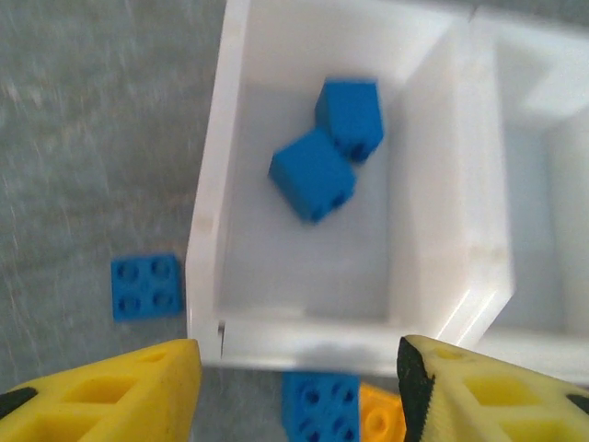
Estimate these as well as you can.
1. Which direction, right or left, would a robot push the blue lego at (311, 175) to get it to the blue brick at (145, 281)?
left
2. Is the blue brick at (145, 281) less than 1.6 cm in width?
no
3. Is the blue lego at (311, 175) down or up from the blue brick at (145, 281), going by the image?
up
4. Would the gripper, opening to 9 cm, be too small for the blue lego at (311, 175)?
no
